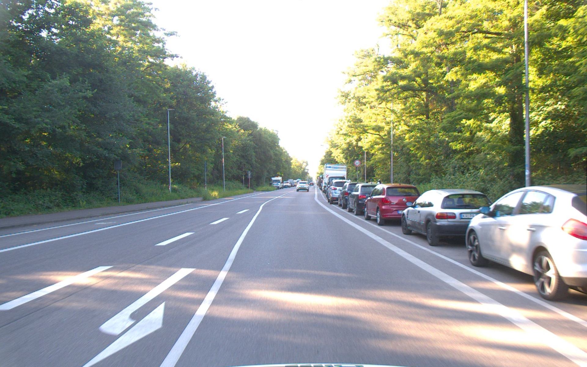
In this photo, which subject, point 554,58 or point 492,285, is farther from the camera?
point 554,58

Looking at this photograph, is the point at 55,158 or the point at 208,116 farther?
the point at 208,116

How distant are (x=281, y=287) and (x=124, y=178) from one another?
3464cm

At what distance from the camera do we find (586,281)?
614 centimetres

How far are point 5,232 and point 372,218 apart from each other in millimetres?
13811

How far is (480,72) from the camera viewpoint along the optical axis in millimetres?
19555

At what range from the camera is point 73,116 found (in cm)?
2632

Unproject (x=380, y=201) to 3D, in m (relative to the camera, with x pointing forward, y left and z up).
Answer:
(17.48, -2.90, -0.70)

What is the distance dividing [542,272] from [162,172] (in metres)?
52.9

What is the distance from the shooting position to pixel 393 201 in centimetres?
1724

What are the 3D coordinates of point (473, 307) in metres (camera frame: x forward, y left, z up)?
(6.06, -2.15, -1.49)

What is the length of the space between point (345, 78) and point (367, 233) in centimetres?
6379

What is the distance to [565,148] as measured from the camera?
66.7 ft

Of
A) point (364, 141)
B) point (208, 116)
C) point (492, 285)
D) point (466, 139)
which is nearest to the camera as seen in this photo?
point (492, 285)

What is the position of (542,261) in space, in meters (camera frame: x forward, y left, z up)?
(6.88, -3.41, -1.08)

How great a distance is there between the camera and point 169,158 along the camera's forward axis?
188 ft

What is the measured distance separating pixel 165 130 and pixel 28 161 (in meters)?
22.4

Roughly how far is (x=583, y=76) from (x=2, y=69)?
77.4 ft

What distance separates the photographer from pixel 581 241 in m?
6.17

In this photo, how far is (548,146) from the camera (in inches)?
827

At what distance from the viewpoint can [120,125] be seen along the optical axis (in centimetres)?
3355

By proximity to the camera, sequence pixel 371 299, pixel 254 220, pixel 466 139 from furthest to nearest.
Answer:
pixel 466 139 > pixel 254 220 > pixel 371 299

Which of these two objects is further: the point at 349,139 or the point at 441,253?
the point at 349,139
